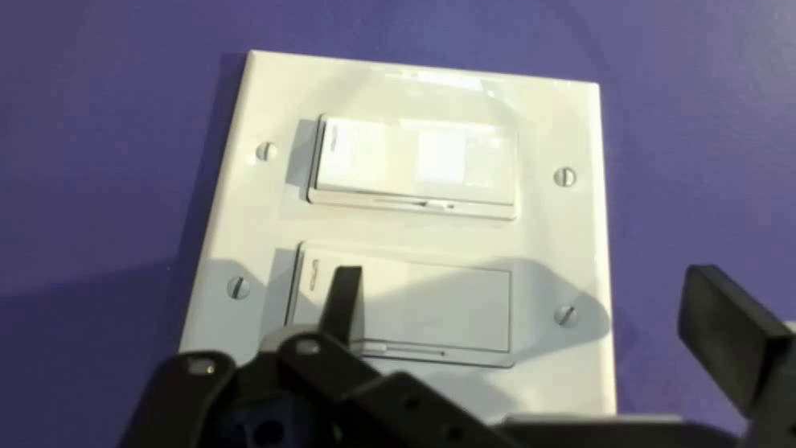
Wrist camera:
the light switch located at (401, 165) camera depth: 0.190 metres
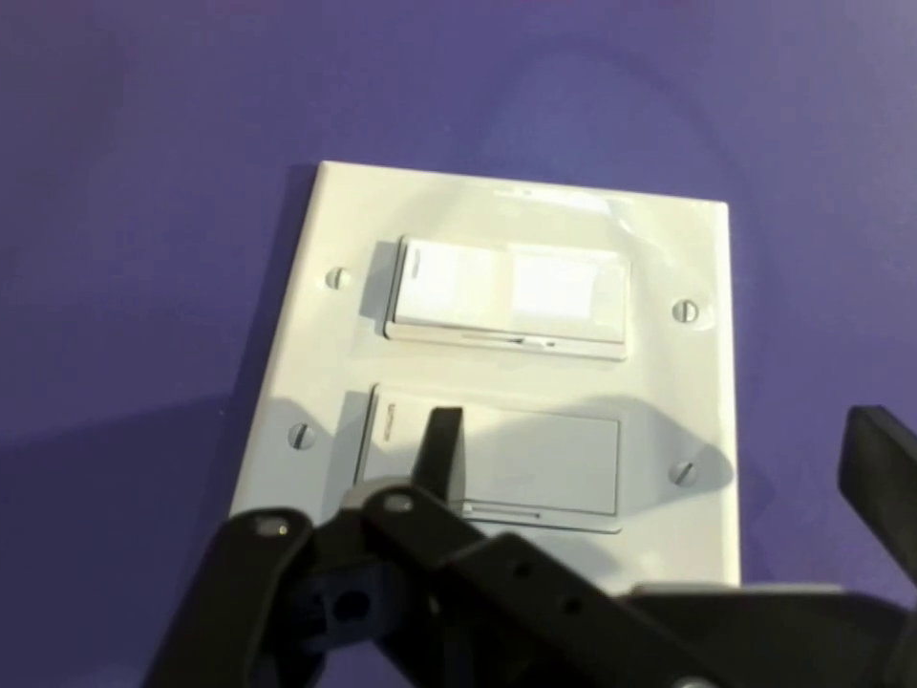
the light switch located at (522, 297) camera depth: 0.194 metres
